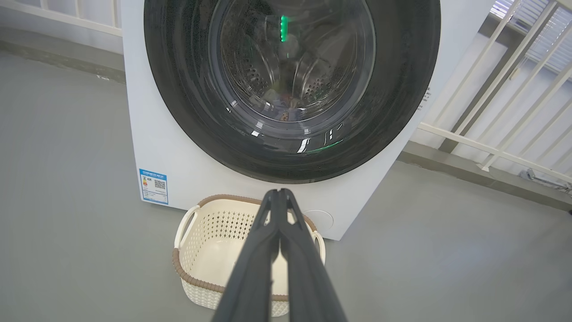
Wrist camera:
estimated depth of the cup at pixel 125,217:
Not in frame
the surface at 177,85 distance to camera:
37.4 cm
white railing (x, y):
505,112
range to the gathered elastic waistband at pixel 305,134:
Can't see any gathered elastic waistband
